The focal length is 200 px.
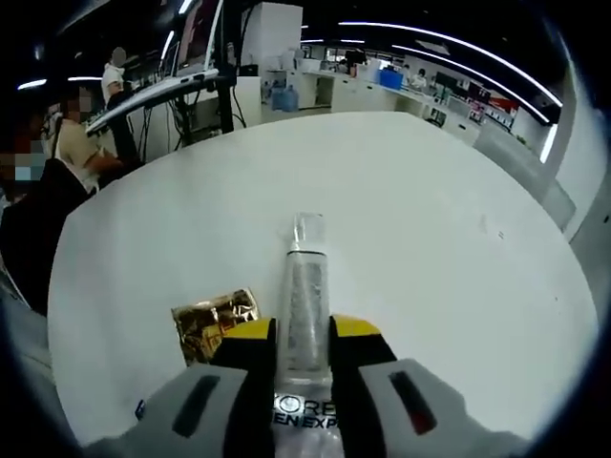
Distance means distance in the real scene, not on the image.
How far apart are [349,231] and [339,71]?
12.431 ft

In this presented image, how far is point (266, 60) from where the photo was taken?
2.71 meters

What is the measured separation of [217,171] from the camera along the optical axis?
0.25 m

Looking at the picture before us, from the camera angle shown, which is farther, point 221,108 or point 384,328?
point 221,108

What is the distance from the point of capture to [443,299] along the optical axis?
0.443 feet

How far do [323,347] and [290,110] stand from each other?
133.11 inches

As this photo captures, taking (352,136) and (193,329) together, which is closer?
(193,329)

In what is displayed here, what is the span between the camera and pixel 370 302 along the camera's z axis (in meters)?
0.14

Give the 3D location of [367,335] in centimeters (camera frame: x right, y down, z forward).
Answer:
(3.1, 5.2, 8.3)

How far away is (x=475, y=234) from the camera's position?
0.19m

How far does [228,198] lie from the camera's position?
20.9cm

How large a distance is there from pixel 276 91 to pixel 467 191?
3381 mm

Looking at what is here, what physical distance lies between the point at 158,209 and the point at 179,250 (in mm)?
81

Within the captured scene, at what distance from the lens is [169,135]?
1.22m

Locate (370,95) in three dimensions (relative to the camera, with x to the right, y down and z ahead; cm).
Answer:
(79.4, -156.7, 189.9)

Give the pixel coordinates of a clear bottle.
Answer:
(307, 286)

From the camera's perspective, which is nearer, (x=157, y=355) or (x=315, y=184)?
(x=157, y=355)

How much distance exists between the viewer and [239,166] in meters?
0.26

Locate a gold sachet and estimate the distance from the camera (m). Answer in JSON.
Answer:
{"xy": [214, 320], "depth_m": 0.119}

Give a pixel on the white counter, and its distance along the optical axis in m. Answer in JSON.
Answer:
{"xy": [449, 239], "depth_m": 0.184}
